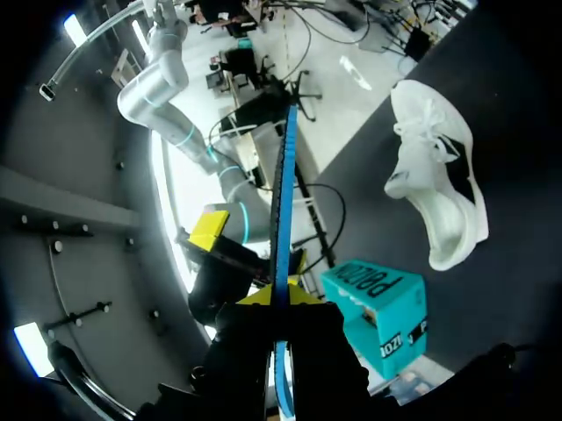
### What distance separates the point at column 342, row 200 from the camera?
64.5 cm

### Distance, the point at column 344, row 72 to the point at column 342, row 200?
134.5 cm

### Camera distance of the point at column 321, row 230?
320.5 cm

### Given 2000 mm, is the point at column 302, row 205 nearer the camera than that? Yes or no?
No

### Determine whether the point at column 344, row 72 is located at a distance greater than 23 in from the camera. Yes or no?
Yes

